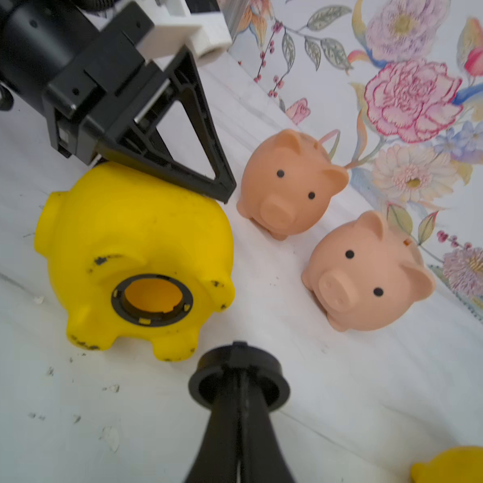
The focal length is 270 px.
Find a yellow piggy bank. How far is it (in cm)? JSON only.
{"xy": [134, 240], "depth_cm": 12.6}
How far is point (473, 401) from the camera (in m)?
0.338
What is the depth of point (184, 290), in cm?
14.8
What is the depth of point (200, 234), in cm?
14.4
